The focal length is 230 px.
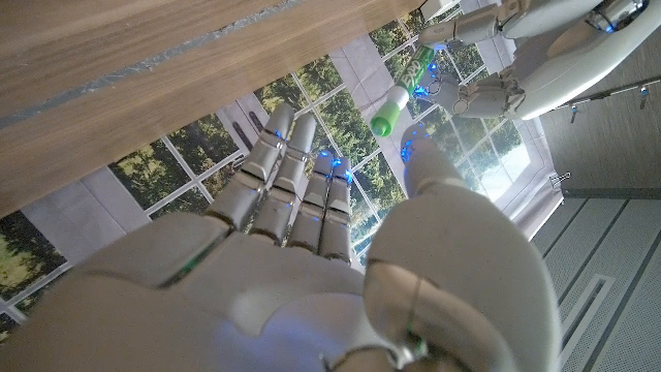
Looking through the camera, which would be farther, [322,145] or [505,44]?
[505,44]

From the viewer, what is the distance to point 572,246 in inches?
56.39

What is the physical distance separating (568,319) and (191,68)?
5.919ft

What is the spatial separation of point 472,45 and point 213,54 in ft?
2.838

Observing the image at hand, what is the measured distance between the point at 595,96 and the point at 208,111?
6.885ft

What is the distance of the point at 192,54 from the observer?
0.302 metres

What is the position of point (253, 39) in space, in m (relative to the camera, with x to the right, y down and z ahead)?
(-0.123, -0.218, 0.352)

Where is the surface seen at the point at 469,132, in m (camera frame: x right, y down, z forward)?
(0.461, -0.194, 0.789)

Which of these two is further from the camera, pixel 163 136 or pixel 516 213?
pixel 516 213

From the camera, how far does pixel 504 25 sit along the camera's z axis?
0.183 meters

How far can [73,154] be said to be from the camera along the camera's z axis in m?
0.351

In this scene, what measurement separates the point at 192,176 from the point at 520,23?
0.575 m

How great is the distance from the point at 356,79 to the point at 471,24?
1.627ft

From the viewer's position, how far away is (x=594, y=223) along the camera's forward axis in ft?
4.867

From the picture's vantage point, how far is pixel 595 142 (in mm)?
1535

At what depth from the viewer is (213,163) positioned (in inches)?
20.75

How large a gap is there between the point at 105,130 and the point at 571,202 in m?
2.439

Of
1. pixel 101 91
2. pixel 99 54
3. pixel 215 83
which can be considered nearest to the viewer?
pixel 99 54

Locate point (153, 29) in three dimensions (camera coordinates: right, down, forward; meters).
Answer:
(-0.183, -0.154, 0.234)

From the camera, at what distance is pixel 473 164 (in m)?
0.795

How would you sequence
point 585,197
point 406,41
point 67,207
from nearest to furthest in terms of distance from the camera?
point 67,207, point 406,41, point 585,197

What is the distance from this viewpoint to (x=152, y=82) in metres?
0.305
